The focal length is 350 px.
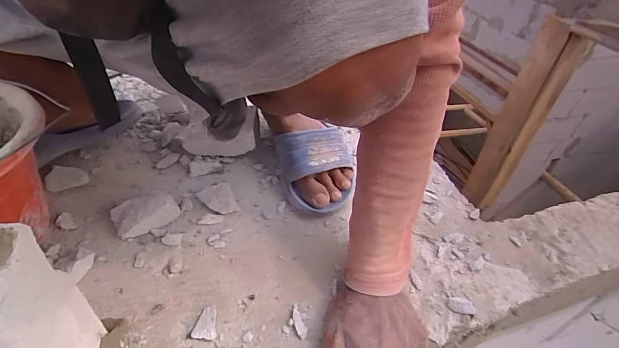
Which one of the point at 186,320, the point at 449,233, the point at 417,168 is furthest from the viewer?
the point at 449,233

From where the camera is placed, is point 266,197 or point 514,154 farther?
point 514,154

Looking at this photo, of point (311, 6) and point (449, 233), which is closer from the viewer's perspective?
point (311, 6)

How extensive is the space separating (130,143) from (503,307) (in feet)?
1.975

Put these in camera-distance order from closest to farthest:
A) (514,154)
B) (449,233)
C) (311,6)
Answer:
(311,6) → (449,233) → (514,154)

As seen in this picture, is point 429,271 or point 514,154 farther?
point 514,154

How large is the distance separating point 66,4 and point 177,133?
14.06 inches

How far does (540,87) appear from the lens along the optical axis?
6.962ft

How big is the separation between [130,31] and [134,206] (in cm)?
27.3

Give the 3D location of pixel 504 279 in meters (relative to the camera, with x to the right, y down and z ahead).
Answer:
(0.255, 0.138, 0.452)

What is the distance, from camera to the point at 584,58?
191.9 cm

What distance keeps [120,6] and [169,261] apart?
12.02 inches

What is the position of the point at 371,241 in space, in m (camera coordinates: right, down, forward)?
(0.065, 0.071, 0.361)

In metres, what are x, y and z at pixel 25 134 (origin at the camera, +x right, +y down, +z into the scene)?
(-0.276, -0.038, 0.335)

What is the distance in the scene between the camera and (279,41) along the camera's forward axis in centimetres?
14.5

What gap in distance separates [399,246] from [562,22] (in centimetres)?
212.6

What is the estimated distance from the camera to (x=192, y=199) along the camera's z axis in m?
0.497

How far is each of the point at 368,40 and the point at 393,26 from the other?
0.047 ft

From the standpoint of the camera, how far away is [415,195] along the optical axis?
13.96 inches

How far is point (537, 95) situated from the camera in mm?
2147

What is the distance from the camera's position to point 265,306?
0.391 meters

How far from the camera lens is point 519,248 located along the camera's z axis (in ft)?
1.587

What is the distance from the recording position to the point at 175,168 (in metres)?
0.541
